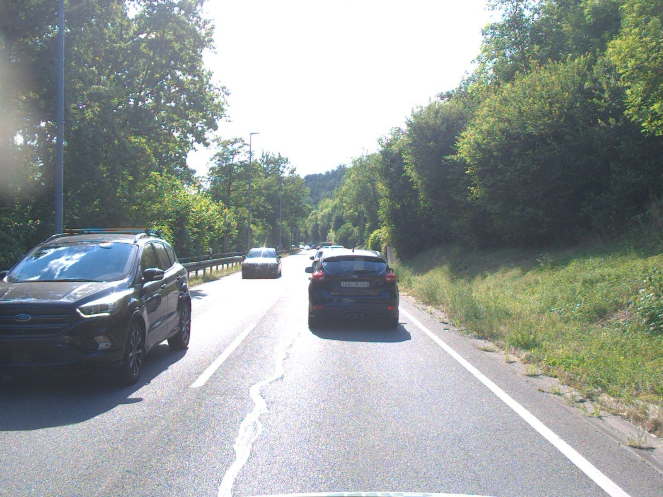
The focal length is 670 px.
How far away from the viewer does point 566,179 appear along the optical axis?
64.5 feet

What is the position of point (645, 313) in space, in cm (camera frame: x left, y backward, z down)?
(-477, -1007, 94)

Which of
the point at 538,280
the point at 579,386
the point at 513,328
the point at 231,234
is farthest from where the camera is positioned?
the point at 231,234

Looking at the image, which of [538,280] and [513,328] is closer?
[513,328]

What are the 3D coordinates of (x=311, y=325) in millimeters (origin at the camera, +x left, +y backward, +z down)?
(390, -12951, 1413)

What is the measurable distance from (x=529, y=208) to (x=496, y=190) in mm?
2012

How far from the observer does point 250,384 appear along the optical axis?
292 inches

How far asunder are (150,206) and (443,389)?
1461 inches

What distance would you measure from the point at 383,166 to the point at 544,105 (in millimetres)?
19183

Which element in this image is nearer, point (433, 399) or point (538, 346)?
point (433, 399)

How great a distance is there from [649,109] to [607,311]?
5.53m

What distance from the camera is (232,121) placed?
146 ft

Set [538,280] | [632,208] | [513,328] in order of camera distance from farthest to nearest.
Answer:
[632,208] → [538,280] → [513,328]

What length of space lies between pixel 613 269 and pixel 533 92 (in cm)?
977

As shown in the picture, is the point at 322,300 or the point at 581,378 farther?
the point at 322,300

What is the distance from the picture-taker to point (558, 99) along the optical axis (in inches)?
801

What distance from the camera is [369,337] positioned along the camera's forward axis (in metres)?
11.5

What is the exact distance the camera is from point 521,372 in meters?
8.25

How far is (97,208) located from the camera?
27.8 metres

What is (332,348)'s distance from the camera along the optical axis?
10.2 m

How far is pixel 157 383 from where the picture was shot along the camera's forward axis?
7577mm

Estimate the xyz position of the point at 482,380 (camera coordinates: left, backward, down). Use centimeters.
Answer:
(-176, -777, 147)

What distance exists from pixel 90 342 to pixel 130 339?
2.79 feet
